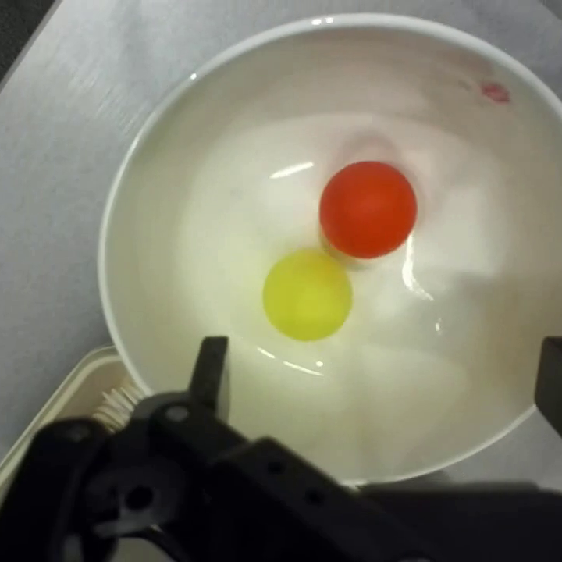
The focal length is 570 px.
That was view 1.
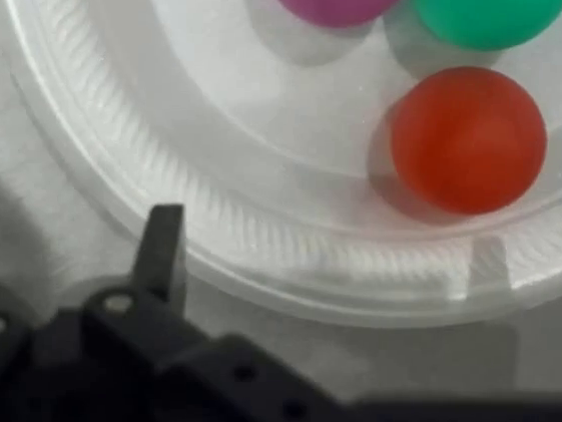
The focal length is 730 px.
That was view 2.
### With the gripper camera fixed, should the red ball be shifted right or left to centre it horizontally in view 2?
Left.

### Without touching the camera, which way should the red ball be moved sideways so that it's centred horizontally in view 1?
Left.

